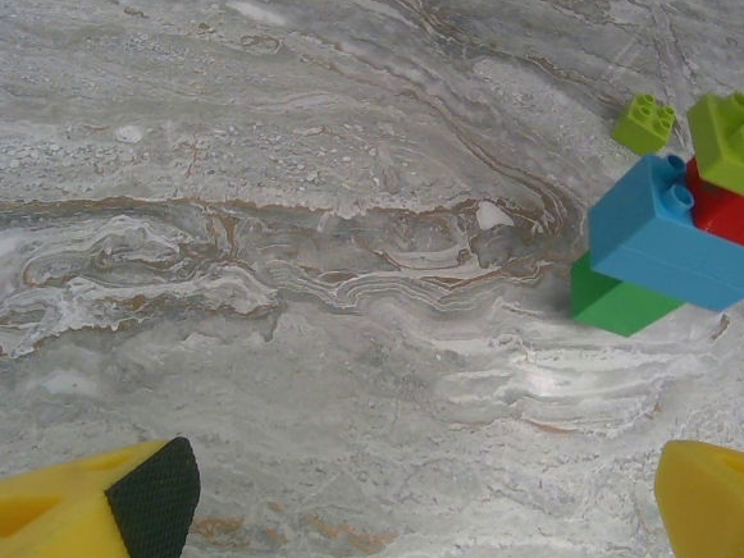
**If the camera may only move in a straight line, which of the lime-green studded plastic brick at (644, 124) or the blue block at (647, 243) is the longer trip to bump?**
the lime-green studded plastic brick

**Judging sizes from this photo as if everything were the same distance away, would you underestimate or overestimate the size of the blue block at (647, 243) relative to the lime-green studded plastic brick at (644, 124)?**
overestimate

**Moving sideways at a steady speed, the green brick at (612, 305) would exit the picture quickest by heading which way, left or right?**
right

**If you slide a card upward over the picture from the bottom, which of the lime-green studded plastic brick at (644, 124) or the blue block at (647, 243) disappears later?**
the lime-green studded plastic brick

